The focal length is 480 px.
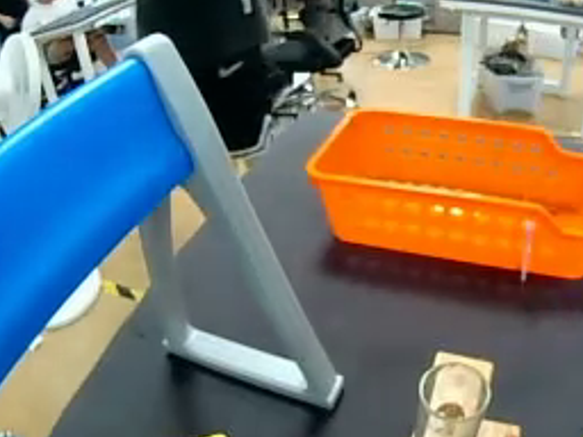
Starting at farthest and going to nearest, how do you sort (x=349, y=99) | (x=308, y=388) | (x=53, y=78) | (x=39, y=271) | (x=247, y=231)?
1. (x=53, y=78)
2. (x=349, y=99)
3. (x=308, y=388)
4. (x=247, y=231)
5. (x=39, y=271)

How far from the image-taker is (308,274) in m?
0.475

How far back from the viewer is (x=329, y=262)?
0.482 metres

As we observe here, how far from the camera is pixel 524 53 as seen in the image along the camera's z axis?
2.338m

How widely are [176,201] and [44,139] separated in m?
1.956

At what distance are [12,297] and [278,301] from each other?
179mm

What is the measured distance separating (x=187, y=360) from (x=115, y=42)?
3.795 meters

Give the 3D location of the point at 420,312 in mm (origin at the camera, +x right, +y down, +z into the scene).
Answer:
(113, 84, 411)

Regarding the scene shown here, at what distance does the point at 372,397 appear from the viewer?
0.352 metres

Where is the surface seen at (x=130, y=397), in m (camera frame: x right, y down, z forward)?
(-0.147, 0.150, 0.390)

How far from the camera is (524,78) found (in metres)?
2.177

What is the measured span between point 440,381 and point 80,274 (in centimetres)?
20.1

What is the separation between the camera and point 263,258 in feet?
0.975

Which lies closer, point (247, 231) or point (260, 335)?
point (247, 231)

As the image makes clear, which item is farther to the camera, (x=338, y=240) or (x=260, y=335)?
(x=338, y=240)

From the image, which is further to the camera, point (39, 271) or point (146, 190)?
point (146, 190)

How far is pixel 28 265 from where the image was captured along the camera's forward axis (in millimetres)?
179

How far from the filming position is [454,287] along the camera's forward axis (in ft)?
1.401

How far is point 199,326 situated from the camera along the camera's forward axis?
44.3cm

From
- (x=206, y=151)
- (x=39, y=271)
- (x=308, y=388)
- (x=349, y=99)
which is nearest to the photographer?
(x=39, y=271)

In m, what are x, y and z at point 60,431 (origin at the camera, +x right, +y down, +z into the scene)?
(-0.218, 0.178, 0.370)

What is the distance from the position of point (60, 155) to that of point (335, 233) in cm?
34.3

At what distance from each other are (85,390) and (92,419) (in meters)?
0.035
